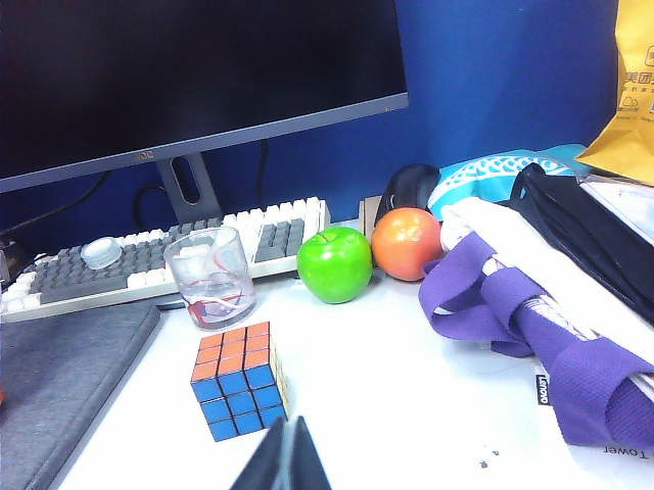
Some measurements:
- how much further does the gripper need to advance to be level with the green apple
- Approx. 32.3 centimeters.
